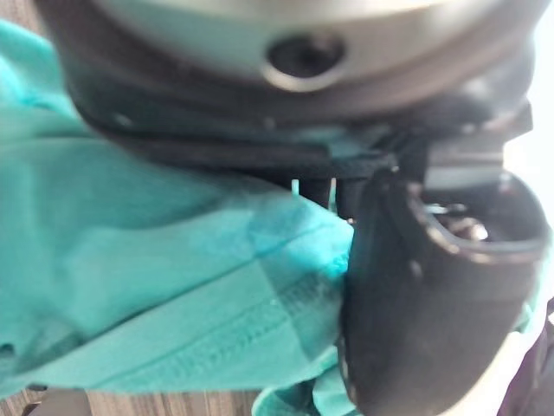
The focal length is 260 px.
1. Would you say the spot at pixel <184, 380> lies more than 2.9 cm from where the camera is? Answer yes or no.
Yes.
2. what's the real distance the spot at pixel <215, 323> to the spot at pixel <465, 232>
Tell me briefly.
It comes to 6.4 cm.
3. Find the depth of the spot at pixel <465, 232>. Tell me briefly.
The camera is 5.0 cm from the spot at pixel <465, 232>.
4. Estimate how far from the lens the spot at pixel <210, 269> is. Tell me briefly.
Close to 7.1 cm.
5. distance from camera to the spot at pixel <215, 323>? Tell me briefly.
Roughly 7.1 cm.
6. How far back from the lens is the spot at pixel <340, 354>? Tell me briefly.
The spot at pixel <340, 354> sits about 7.4 cm away.
